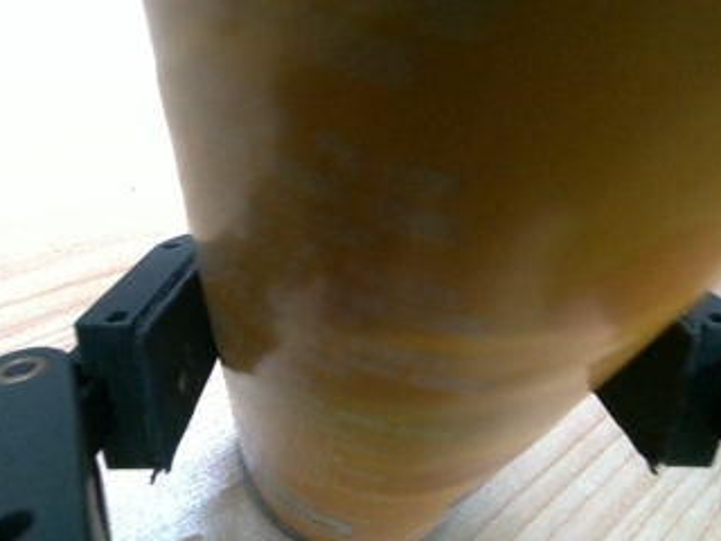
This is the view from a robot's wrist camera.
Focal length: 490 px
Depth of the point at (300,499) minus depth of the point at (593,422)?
Close to -6.3 cm.
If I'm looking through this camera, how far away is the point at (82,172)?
The camera is 19.0 cm from the point at (82,172).
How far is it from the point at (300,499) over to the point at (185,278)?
Around 4.7 cm.
